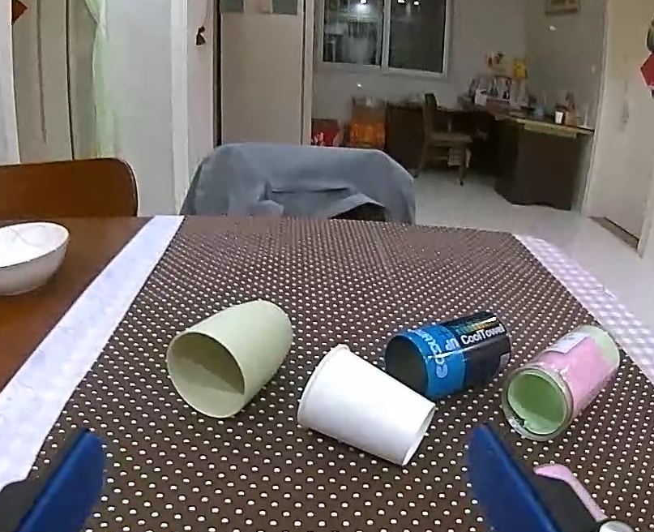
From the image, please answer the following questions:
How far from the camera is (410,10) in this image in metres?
4.641

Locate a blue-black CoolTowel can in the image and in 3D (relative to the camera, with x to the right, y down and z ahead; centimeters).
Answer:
[450,353], at (10.4, 7.2, 40.6)

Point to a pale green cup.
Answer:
(228, 358)

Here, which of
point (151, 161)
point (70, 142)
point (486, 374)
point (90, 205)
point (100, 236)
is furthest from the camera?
point (151, 161)

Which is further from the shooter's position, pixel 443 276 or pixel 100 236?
pixel 100 236

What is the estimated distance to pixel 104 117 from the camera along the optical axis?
83.93 inches

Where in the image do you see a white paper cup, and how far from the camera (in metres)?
(364,404), 0.345 metres

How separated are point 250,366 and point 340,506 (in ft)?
0.420

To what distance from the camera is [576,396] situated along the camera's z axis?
0.364m

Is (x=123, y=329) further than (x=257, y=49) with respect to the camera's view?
No

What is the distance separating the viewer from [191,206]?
109.2cm

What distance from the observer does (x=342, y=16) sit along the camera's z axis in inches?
183.38

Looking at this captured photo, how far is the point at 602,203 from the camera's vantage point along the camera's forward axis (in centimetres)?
382.3

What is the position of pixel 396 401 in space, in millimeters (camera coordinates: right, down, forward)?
(51, 95, 345)

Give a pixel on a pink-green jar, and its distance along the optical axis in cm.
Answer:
(562, 379), 36.5 cm

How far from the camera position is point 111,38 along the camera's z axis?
6.806 ft

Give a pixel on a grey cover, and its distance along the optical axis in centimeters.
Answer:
(298, 186), 109.0 centimeters

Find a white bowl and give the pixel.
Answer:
(10,256)

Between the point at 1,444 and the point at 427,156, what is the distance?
4.595 metres

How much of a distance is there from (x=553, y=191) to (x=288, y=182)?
11.411ft

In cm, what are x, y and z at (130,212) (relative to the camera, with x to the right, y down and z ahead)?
(-40.8, -11.7, 98.2)

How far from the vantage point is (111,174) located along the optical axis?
97.8 centimetres

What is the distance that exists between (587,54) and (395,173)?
367.7 cm
